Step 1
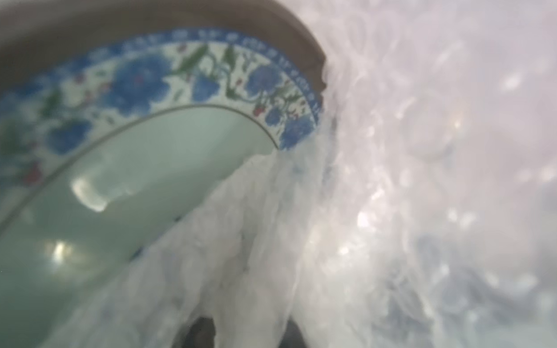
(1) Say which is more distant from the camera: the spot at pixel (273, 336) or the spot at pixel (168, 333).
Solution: the spot at pixel (273, 336)
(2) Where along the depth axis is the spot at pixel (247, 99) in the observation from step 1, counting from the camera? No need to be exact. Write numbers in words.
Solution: eight centimetres
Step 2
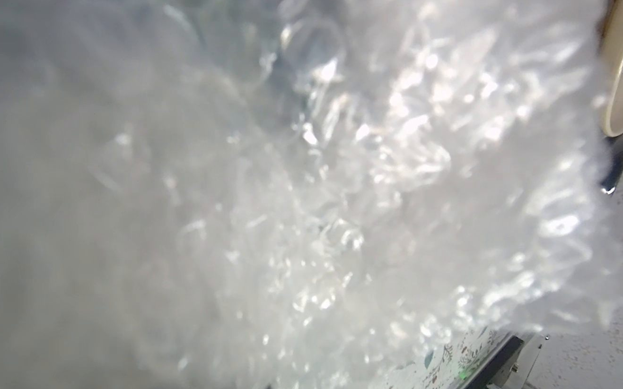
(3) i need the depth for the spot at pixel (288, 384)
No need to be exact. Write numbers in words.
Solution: ten centimetres
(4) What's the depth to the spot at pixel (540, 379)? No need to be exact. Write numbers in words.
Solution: sixty-seven centimetres
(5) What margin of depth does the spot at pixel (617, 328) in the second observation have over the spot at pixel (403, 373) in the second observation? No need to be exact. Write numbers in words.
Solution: thirty-five centimetres
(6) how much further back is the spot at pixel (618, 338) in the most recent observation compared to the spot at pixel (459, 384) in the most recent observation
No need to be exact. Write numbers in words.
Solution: twenty-four centimetres
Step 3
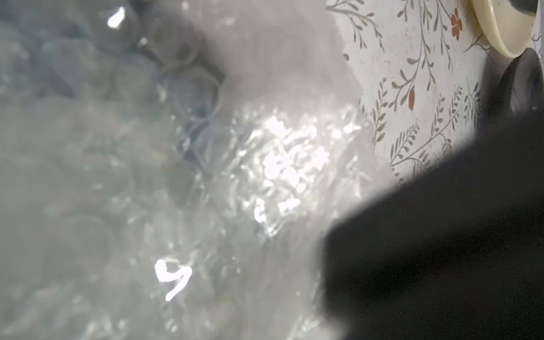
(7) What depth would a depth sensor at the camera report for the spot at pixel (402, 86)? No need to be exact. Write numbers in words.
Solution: nineteen centimetres
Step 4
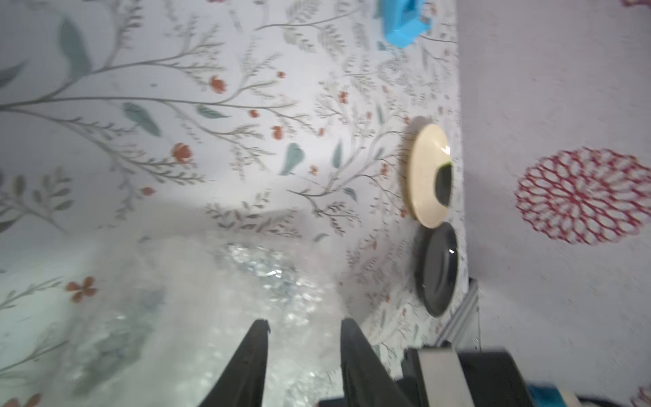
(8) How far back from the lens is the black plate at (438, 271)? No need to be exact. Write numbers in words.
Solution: forty-two centimetres
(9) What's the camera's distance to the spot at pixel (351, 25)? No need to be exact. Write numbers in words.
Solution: twenty-four centimetres
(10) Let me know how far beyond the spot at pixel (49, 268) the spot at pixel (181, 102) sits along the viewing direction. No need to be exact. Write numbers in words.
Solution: three centimetres
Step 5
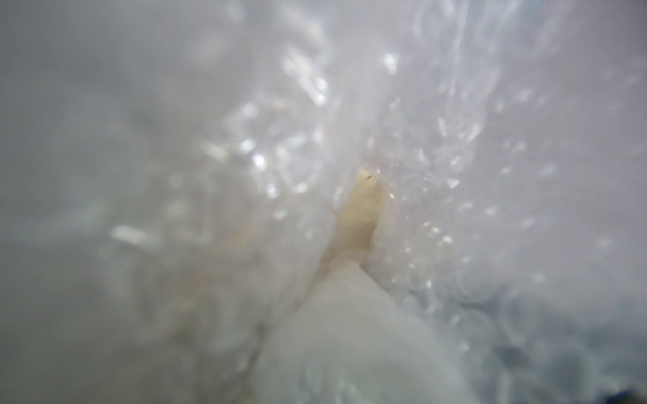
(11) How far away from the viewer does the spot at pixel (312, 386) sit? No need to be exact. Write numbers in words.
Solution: six centimetres
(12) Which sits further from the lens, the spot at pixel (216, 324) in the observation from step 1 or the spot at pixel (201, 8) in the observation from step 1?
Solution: the spot at pixel (216, 324) in the observation from step 1
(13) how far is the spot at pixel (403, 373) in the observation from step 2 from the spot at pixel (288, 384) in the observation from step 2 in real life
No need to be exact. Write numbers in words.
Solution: fourteen centimetres
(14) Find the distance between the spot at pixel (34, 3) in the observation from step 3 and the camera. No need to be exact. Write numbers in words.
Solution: seven centimetres
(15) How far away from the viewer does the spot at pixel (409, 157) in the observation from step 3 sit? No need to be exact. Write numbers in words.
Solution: nineteen centimetres
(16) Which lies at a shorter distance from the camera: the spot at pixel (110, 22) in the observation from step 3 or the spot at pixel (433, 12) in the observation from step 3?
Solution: the spot at pixel (110, 22) in the observation from step 3
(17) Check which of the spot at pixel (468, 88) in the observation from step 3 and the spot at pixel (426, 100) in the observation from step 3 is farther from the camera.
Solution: the spot at pixel (468, 88) in the observation from step 3
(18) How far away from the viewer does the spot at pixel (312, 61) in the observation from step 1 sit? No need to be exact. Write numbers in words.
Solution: nine centimetres
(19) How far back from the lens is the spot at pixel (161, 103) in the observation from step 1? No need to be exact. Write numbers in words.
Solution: six centimetres
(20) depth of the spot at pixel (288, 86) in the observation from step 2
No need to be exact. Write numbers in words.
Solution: six centimetres
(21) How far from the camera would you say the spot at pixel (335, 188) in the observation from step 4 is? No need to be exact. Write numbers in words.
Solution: twenty-three centimetres
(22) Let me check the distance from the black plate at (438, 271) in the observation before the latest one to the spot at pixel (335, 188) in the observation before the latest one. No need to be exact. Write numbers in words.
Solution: thirty-one centimetres
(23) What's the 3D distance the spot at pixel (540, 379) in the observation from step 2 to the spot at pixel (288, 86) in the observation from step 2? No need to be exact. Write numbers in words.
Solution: eighty-two centimetres
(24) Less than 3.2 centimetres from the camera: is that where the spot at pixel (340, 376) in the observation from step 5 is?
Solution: no
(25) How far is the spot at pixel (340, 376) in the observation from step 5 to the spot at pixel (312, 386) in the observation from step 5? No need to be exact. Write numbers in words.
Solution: one centimetre
